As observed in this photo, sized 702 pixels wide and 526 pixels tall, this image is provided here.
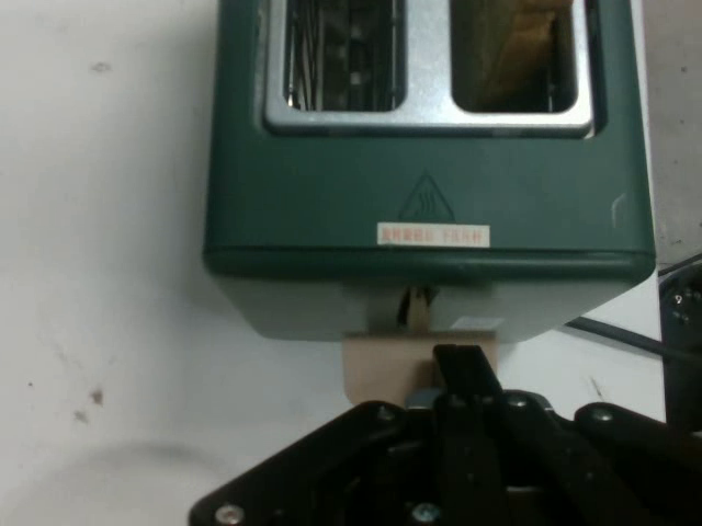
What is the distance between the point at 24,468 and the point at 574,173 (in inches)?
10.98

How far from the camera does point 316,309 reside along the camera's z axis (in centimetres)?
23.0

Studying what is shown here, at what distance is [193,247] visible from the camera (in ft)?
1.124

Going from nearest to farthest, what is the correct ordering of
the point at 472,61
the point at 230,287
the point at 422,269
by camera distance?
the point at 422,269, the point at 230,287, the point at 472,61

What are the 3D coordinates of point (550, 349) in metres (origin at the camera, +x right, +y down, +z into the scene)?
(0.099, 0.044, 0.334)

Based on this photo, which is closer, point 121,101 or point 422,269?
point 422,269

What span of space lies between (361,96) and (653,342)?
189 millimetres

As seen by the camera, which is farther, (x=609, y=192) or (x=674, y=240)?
(x=674, y=240)

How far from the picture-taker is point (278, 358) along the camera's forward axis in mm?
329

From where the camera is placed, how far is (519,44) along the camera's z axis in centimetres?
19.7

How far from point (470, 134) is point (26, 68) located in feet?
0.945

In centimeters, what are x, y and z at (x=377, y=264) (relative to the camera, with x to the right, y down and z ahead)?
(0.7, 0.1, 17.7)

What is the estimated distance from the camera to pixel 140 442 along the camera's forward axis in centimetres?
31.8

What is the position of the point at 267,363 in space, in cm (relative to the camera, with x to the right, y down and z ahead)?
(-4.2, 5.0, 32.8)

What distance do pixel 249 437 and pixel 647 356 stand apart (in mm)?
201

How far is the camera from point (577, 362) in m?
0.332

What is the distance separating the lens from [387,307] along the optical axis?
0.218 m

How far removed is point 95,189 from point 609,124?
0.862 ft

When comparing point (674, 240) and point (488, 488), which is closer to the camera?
point (488, 488)

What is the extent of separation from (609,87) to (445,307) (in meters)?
0.080

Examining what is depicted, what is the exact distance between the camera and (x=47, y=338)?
12.96 inches

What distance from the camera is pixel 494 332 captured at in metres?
0.264

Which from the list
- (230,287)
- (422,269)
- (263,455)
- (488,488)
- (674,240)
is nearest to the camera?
(488,488)
